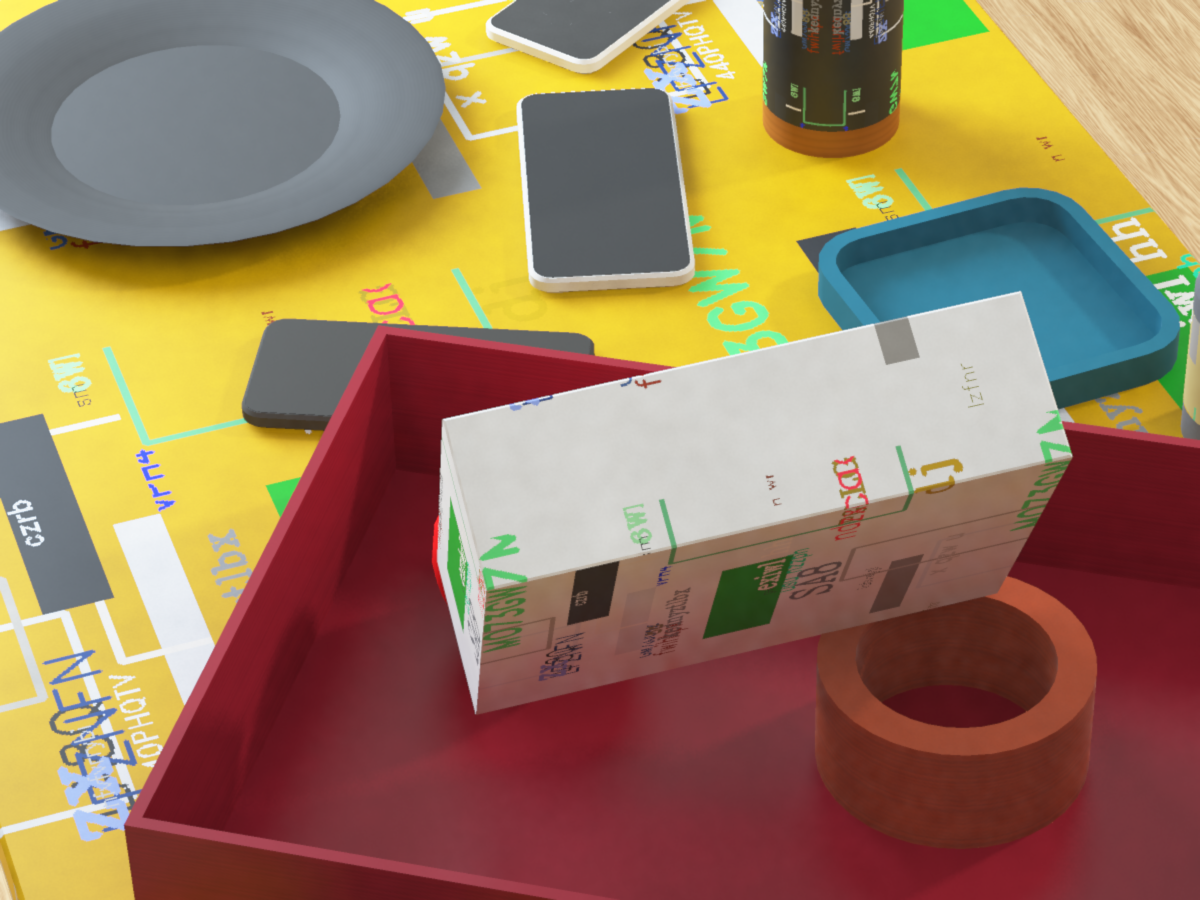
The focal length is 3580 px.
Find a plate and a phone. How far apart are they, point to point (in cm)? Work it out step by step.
Plate: at (207, 114), depth ≈ 173.6 cm
Phone: at (603, 191), depth ≈ 167.0 cm
Gap in the image plane ≈ 19.6 cm
Depth gap = 173.6 - 167.0 = 6.6 cm
Straight-line distance = √(gap in the image plane² + depth gap²) = √(19.6² + 6.6²) = 20.7 cm
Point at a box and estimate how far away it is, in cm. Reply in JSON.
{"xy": [744, 500], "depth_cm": 120.6}
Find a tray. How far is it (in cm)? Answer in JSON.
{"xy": [1005, 252], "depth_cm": 163.4}
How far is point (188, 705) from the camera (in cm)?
130.2
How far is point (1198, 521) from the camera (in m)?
1.43
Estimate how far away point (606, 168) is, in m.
1.69
